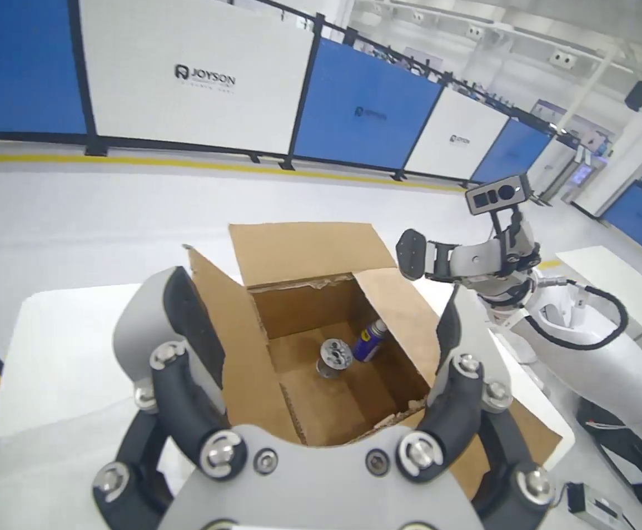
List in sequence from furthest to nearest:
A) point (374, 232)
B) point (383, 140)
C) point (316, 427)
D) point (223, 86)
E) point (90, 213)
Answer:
point (383, 140), point (223, 86), point (90, 213), point (374, 232), point (316, 427)

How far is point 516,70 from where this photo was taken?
4.551 m

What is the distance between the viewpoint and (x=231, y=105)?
2.093 m

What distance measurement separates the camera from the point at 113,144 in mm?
1936

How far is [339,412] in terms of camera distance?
1.431 ft

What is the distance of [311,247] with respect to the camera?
468 millimetres

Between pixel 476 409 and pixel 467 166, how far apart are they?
438.4cm

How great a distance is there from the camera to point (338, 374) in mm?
465

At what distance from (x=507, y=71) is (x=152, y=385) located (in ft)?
22.125

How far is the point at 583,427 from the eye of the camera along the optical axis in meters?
1.266

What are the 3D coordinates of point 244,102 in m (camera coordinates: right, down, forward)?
(-0.606, -1.290, 2.113)

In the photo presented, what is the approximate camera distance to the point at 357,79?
231.8cm

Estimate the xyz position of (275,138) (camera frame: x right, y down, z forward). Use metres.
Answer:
(-0.412, -1.150, 2.425)

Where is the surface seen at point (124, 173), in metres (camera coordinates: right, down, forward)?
(-1.372, -0.637, 1.817)

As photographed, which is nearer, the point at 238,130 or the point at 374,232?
the point at 374,232

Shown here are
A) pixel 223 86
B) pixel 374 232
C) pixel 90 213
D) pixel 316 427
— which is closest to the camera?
pixel 316 427

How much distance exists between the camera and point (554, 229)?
3.937m

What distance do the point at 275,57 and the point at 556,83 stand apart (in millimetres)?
5196

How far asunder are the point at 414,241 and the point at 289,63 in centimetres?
233.2

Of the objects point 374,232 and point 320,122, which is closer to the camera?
point 374,232

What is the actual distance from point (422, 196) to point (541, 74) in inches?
149.58

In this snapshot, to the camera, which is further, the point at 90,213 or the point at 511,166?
the point at 511,166

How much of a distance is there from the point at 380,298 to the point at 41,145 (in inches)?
102.28
